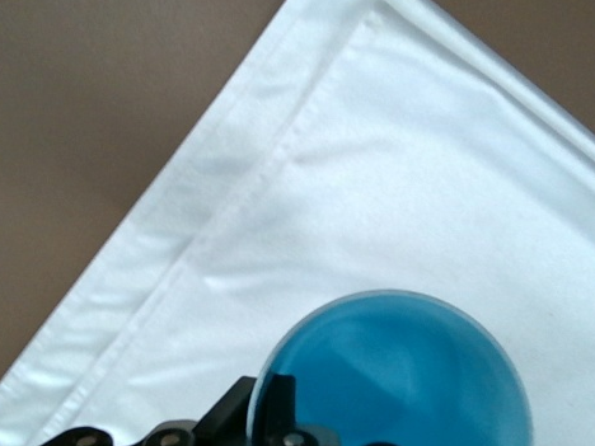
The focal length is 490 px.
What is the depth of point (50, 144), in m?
0.300
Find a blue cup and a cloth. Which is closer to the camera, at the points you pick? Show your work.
Blue cup: at (390, 366), depth ≈ 18.3 cm
Cloth: at (373, 153), depth ≈ 28.6 cm
Compare the depths: 18.3 < 28.6
Closer: blue cup
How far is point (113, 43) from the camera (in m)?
0.288
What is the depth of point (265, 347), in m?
0.312
